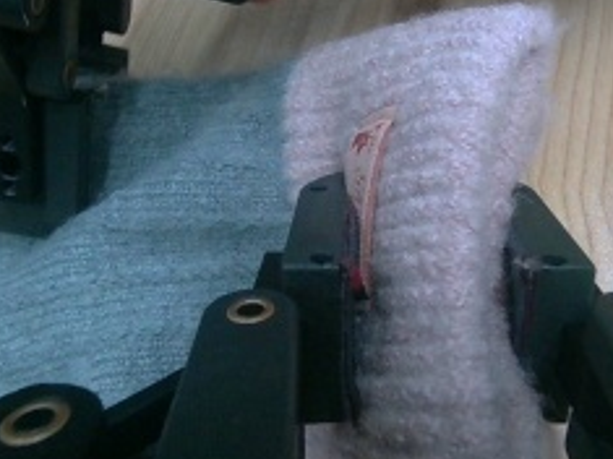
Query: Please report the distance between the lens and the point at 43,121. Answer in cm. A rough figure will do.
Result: 11
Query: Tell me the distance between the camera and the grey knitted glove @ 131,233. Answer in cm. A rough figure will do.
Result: 12
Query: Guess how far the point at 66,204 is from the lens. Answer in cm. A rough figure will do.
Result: 12
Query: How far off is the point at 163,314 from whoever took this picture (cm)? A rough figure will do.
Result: 11
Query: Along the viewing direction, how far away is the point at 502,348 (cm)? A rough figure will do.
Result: 8
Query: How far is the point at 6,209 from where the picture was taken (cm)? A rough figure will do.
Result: 12
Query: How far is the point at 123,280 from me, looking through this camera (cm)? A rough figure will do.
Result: 12
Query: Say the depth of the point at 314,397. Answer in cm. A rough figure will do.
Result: 8
